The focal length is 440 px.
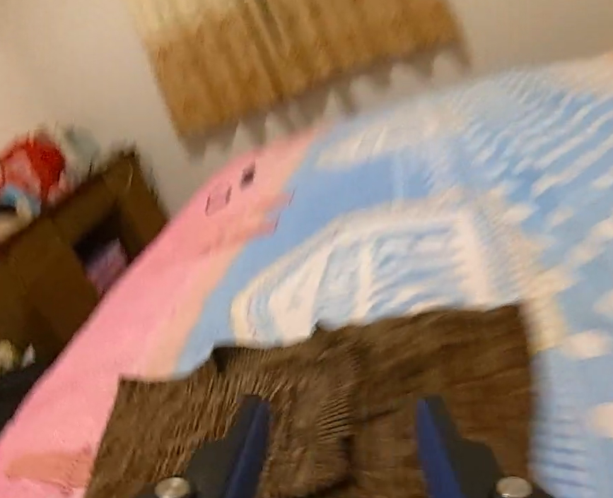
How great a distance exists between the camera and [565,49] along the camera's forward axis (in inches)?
67.80

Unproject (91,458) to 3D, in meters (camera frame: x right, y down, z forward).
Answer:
(-0.225, 0.205, 0.367)

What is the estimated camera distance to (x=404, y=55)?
1945mm

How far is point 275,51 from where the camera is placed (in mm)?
1970

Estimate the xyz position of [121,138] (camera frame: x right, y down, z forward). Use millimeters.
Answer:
(-1105, -680, 2387)

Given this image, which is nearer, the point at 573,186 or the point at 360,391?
the point at 360,391

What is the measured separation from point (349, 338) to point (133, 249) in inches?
84.63

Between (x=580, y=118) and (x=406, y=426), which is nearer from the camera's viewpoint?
(x=406, y=426)

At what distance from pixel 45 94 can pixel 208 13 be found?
1.251 metres

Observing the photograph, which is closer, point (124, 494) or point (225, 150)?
point (124, 494)

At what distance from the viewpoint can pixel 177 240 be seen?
91.1 cm

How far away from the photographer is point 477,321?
0.312m

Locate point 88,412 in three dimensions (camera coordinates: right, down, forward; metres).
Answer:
(-0.262, 0.184, 0.441)

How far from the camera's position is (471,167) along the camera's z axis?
61.3 centimetres

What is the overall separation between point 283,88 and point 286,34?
0.280 meters

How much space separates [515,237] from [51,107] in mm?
2830

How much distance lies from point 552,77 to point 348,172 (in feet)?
2.156

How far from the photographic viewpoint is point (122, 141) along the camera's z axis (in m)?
2.394

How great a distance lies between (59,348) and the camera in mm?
1632

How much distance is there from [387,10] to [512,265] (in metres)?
1.843

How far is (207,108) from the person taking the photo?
2.163 m

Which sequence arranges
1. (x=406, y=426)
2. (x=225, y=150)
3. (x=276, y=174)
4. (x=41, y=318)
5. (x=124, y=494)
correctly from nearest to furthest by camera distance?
(x=406, y=426) → (x=124, y=494) → (x=276, y=174) → (x=41, y=318) → (x=225, y=150)

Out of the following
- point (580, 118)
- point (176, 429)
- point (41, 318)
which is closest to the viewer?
point (176, 429)
